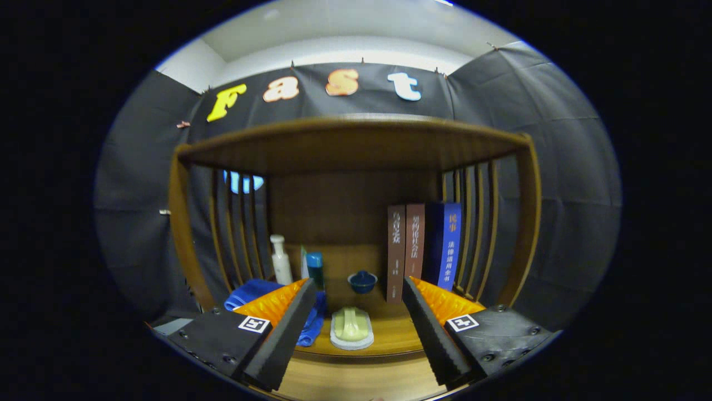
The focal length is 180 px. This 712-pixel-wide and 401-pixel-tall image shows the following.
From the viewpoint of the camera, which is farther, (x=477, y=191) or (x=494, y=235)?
(x=477, y=191)

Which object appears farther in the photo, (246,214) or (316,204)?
(316,204)

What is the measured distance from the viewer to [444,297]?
0.097 metres

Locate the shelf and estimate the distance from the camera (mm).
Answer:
[356, 139], 223 mm

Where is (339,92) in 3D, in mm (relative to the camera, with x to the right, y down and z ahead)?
(-125, -762, 842)

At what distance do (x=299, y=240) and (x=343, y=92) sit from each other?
93.4 centimetres

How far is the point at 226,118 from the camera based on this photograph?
779 millimetres

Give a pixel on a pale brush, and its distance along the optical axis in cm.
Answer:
(351, 328), 23.9 cm

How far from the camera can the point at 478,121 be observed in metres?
0.753

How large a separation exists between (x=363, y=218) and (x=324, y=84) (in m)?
0.965

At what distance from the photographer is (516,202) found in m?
0.594

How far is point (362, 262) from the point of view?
0.522 metres

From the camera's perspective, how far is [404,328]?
27.2 centimetres

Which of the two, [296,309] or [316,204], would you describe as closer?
[296,309]

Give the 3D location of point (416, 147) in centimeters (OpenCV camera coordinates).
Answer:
(8.7, -10.7, 26.0)

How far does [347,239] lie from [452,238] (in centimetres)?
29.4

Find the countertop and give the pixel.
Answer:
(389,334)

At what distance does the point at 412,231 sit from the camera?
1.169ft

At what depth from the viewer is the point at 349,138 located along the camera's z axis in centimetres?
22.0

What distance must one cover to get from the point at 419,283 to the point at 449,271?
272 millimetres
